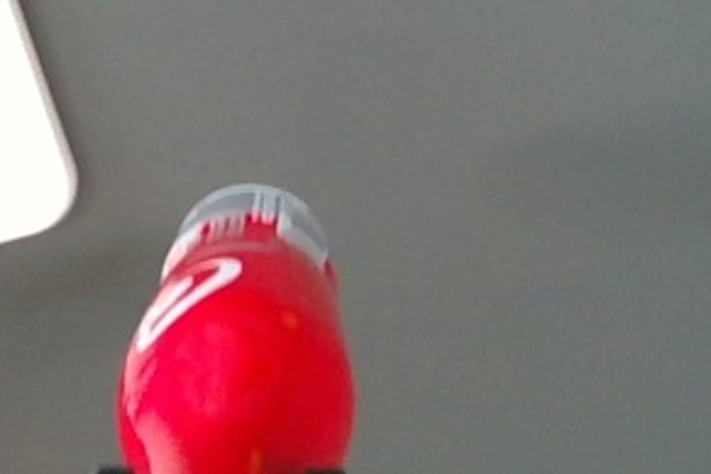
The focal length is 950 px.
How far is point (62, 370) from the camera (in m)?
0.581
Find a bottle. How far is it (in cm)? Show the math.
Location: (233, 372)
Opposite edges: (123, 456), (343, 456)
Apparent span = 343 - 123 = 220 px
Physical span ~ 4.3 cm
Distance = focal length * physical span / apparent span = 950 * 4.3 / 220 = 18.6 cm
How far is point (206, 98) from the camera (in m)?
0.541
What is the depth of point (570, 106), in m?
0.544
